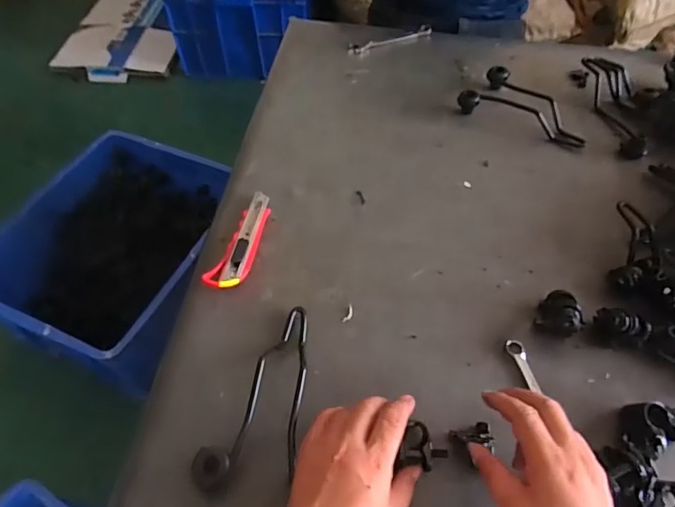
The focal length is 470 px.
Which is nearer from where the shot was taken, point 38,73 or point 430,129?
point 430,129

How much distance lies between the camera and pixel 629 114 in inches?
29.90

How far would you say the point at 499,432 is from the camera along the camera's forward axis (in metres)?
0.457

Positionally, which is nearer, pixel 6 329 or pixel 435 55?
pixel 435 55

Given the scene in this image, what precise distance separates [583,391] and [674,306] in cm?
14.0

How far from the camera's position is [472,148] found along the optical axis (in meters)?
0.698

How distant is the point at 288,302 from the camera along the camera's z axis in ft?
1.805

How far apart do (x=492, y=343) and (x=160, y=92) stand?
5.998 feet

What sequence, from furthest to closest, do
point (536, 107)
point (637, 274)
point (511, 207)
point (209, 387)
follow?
point (536, 107)
point (511, 207)
point (637, 274)
point (209, 387)

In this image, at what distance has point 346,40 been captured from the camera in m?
0.852

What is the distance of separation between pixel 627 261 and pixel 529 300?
138 mm

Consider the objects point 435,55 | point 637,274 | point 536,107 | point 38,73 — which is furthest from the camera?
point 38,73

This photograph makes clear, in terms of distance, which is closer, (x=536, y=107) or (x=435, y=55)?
(x=536, y=107)

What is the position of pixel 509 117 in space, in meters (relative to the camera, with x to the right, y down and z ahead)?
(0.268, -0.211, 0.733)

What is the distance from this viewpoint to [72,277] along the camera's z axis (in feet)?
3.755

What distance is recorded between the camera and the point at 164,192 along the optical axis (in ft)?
4.093

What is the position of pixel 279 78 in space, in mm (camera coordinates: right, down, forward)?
(-96, -293, 786)

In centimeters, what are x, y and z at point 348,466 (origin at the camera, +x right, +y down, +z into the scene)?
(0.8, 16.5, 36.3)

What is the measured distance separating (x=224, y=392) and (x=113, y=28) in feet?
6.822

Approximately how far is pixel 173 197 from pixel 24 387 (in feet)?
2.025

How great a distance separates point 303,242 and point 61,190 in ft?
2.966

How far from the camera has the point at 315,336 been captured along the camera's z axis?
1.716 ft

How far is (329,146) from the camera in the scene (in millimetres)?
695
